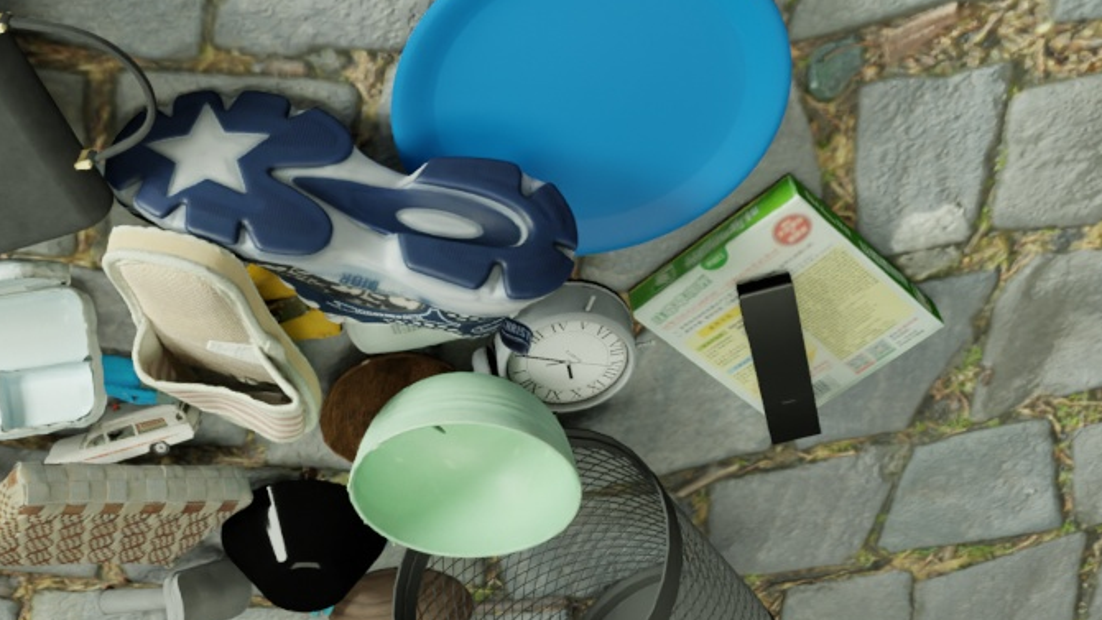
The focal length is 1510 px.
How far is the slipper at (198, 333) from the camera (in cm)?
91.1
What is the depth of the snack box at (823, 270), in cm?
98.8
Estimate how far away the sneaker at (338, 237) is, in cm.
87.9
